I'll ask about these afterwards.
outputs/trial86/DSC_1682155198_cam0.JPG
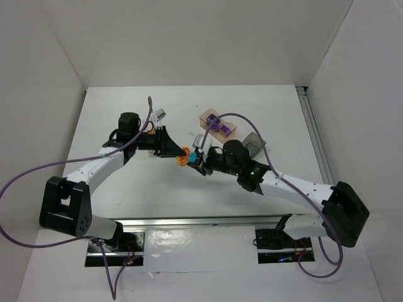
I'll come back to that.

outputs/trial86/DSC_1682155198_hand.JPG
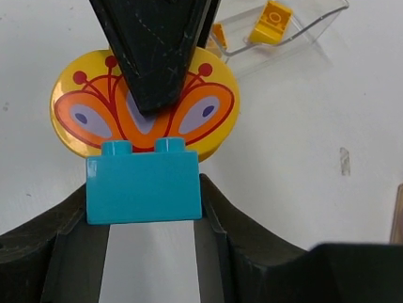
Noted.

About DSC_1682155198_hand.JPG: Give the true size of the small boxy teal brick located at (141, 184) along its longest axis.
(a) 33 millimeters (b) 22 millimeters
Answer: a
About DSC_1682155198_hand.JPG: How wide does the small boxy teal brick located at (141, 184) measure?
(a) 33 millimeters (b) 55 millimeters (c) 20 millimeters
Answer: c
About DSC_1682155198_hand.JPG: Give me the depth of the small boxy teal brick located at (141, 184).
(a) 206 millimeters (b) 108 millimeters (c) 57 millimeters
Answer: b
